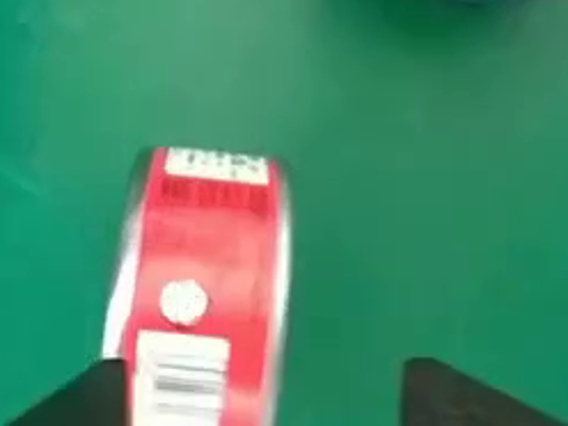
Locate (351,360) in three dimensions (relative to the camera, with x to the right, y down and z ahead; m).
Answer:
(0.020, 0.045, 0.228)

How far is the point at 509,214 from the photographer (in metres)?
0.235

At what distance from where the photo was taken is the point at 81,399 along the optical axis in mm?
85

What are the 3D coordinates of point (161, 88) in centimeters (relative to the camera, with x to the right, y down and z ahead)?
(-3.7, -3.7, 21.9)

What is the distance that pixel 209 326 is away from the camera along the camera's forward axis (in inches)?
5.41

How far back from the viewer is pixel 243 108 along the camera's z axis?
0.223 metres

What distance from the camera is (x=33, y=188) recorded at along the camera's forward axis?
214mm

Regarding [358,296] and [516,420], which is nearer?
[516,420]

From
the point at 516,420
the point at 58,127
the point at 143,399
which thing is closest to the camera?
the point at 516,420

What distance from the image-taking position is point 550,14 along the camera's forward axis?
0.237 m

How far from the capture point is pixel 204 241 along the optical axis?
143 mm

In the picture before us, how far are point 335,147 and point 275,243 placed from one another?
0.286ft

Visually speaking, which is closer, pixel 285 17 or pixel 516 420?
pixel 516 420

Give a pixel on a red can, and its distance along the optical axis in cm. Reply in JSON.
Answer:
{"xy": [200, 326], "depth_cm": 13.7}

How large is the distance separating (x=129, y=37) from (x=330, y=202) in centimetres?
7.7

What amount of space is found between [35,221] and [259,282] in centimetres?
10.1

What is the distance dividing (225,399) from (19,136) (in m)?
0.116

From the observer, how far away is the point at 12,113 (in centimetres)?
21.3
